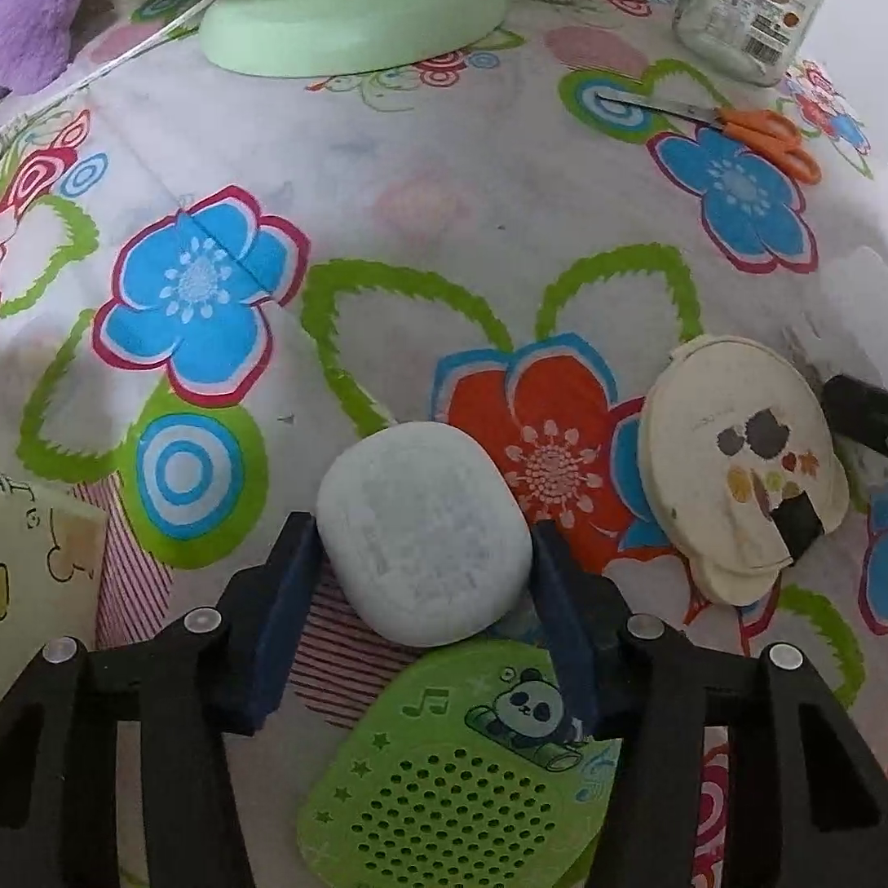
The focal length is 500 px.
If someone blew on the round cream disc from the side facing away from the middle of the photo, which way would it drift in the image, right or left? left
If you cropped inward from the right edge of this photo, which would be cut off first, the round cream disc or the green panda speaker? the round cream disc
